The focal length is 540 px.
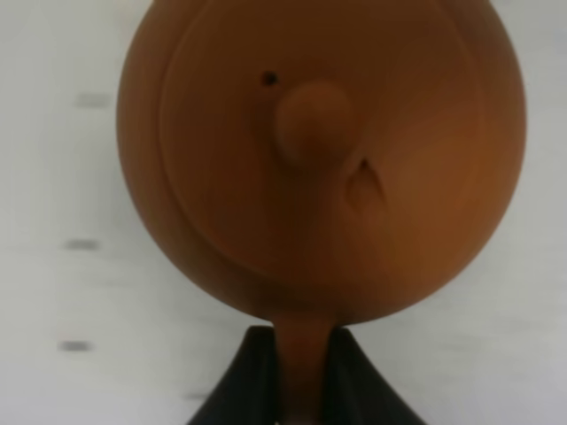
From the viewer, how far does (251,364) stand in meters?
0.100

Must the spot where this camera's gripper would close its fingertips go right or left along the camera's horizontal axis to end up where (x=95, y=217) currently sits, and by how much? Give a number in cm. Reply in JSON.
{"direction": "left", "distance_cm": 9.9}

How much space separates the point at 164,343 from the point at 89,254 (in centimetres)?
5.9

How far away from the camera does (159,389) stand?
26.7 cm

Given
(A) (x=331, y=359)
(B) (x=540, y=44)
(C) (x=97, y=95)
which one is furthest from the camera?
(C) (x=97, y=95)

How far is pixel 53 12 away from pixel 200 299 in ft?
0.516

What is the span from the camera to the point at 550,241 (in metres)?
0.203

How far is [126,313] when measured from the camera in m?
0.268

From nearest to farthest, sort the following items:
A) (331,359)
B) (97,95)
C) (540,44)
(331,359), (540,44), (97,95)

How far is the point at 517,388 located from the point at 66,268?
0.217 metres

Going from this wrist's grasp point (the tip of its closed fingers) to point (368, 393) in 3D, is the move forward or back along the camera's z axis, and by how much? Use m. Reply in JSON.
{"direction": "back", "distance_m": 0.033}

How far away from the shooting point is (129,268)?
265 mm

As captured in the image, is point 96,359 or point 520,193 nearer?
point 520,193

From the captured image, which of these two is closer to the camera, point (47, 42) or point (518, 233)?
point (518, 233)

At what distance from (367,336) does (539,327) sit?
0.217ft

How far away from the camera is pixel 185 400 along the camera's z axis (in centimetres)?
26.2

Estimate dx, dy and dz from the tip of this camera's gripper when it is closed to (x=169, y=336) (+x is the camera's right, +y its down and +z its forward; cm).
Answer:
(-6.1, 2.9, 13.7)

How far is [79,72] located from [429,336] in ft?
0.666

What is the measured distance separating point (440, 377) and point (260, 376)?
0.472 feet

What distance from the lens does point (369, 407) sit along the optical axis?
0.086 m

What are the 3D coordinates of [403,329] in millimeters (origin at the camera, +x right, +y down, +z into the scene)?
(48, 47, 221)

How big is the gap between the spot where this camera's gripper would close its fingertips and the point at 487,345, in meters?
0.116

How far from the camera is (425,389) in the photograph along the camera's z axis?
0.220m

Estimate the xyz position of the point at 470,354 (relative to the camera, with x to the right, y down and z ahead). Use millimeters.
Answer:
(72, 55, 213)

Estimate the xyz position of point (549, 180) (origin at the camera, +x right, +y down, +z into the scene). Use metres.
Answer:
(0.098, -0.013, 0.202)

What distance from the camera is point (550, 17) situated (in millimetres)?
199
